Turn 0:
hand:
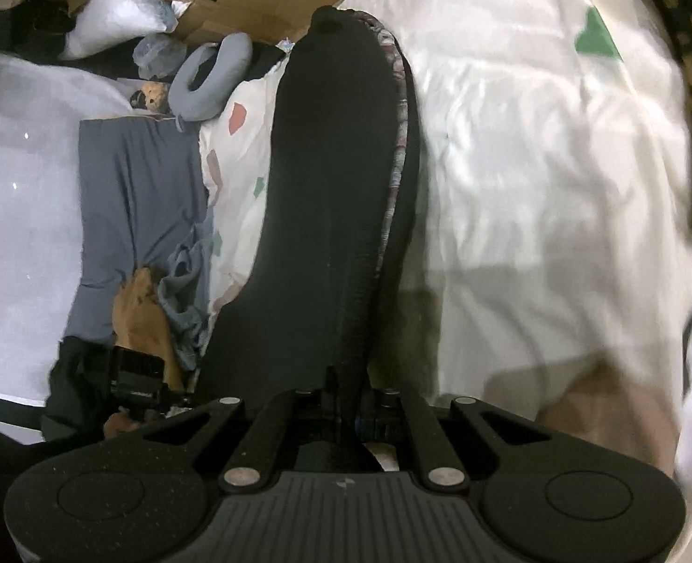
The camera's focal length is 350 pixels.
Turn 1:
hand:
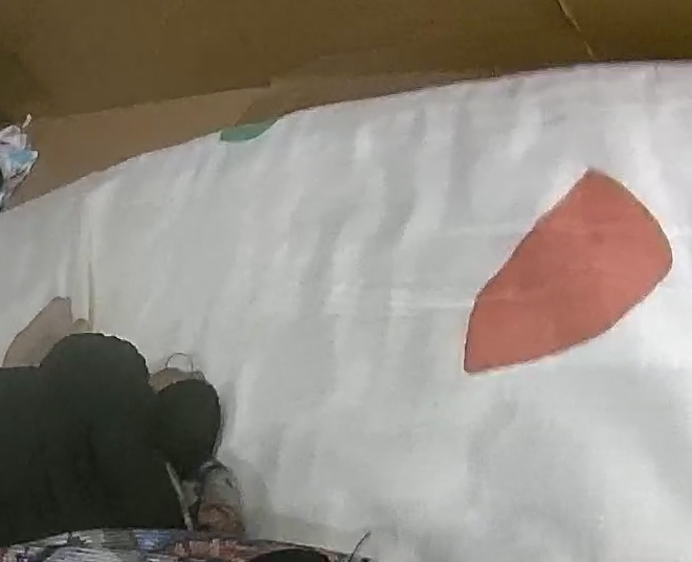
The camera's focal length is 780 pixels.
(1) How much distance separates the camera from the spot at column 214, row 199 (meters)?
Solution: Close to 0.370 meters.
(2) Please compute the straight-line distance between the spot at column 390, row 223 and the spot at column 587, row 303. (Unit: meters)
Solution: Roughly 0.094 meters in a straight line.
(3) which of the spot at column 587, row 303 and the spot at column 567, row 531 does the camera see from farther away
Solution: That's the spot at column 587, row 303.
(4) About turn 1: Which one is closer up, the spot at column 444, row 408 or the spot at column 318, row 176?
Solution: The spot at column 444, row 408 is closest.
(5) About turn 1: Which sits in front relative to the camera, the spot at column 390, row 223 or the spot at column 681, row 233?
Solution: I'd say the spot at column 681, row 233.
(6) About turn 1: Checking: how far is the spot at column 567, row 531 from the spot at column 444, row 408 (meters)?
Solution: I'd say 0.057 meters.
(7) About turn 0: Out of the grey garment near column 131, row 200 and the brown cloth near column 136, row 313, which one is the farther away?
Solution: The more distant is the grey garment.
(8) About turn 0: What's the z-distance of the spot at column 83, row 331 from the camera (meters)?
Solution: The depth is 0.839 meters.
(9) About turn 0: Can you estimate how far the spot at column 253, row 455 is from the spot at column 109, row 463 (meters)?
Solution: About 0.031 meters, straight-line.
